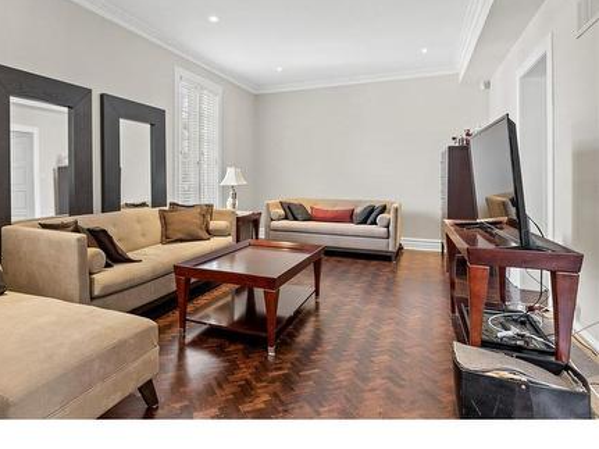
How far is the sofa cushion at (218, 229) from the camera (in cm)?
418.0
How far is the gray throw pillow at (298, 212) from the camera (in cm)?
591.0
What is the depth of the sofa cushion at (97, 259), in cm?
259.2
